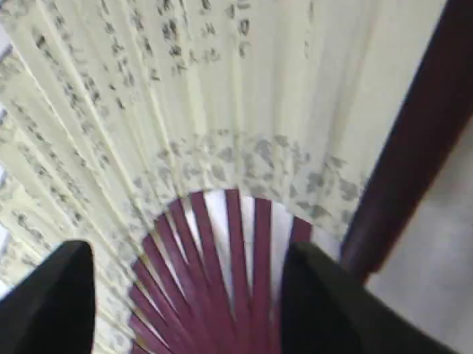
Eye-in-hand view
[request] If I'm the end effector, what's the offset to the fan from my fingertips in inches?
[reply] 0.2 inches to the right, 0.4 inches up and 5.2 inches forward.
